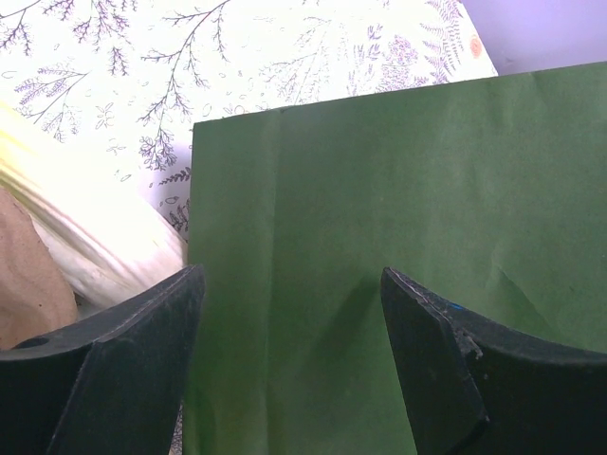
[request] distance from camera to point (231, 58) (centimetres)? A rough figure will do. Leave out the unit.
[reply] 27
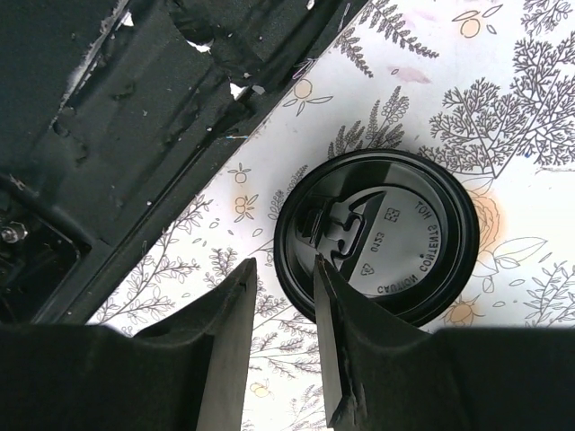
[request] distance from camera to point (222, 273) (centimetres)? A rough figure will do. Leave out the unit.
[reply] 20
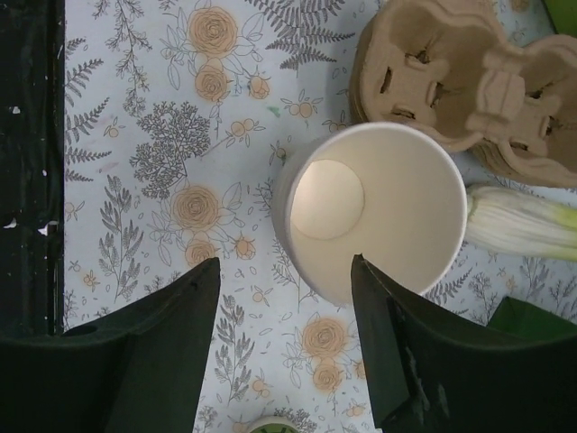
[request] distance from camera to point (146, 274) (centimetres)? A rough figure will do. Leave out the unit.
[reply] 31
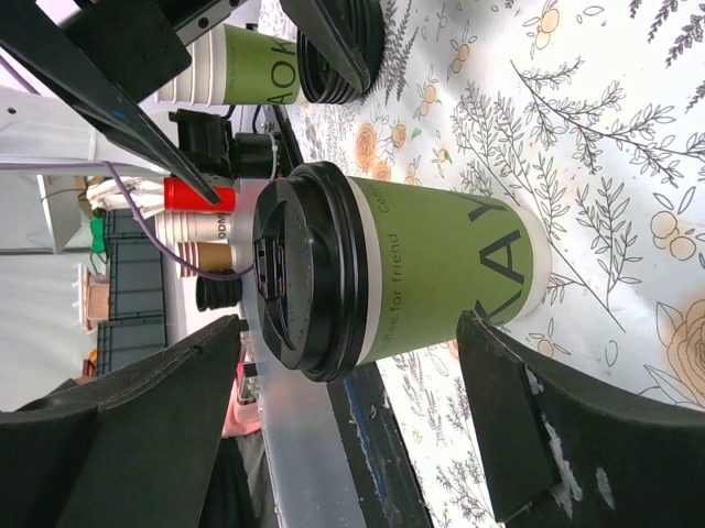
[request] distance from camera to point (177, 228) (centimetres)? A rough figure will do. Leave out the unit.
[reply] 105
